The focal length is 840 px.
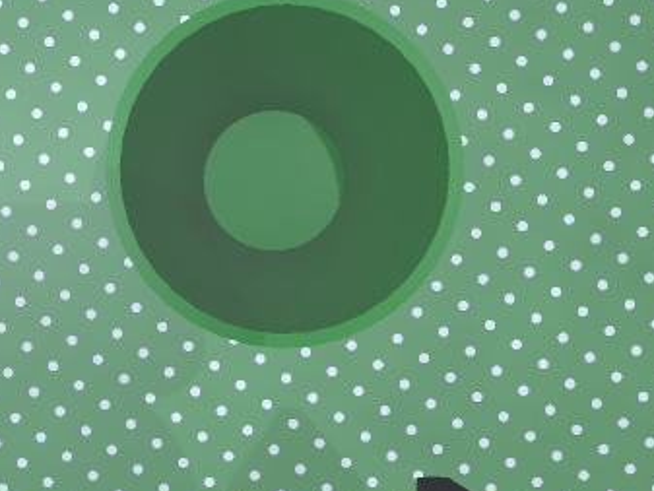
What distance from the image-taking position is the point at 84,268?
27.7 centimetres

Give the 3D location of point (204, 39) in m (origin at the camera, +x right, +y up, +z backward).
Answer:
(-0.026, 0.045, -0.180)

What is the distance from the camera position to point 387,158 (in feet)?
0.73

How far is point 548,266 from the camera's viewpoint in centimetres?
29.0

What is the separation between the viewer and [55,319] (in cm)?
27.7

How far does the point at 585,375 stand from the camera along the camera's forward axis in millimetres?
293

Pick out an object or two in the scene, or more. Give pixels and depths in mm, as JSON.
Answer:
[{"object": "cup", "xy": [284, 169], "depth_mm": 276}]

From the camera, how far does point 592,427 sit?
294mm

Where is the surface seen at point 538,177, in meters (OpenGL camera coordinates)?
(0.069, 0.023, -0.288)

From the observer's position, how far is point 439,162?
0.600ft

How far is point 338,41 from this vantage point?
0.625ft
